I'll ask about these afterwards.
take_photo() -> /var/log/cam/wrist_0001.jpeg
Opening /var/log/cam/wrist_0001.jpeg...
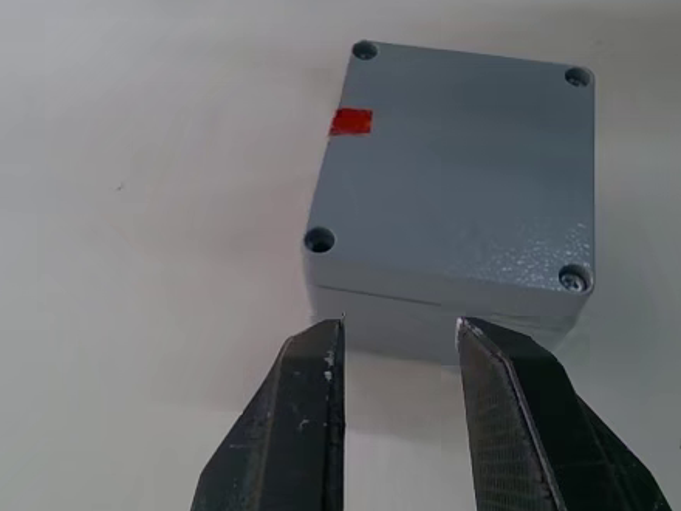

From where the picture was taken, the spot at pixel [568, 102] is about 7 in away.
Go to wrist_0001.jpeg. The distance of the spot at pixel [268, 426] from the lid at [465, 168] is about 5 in.
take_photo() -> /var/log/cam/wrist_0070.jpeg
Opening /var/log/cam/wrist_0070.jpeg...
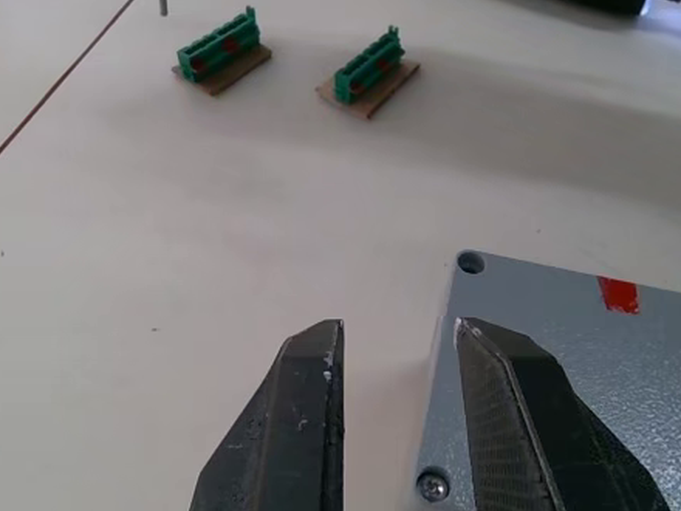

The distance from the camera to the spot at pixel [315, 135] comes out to 11 in.
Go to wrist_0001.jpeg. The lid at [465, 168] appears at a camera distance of 7 in.
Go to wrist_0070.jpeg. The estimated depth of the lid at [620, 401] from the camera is 6 in.
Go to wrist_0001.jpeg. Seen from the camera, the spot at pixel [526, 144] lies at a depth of 7 in.
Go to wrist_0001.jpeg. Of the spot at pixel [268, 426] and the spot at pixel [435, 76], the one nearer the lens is the spot at pixel [268, 426].
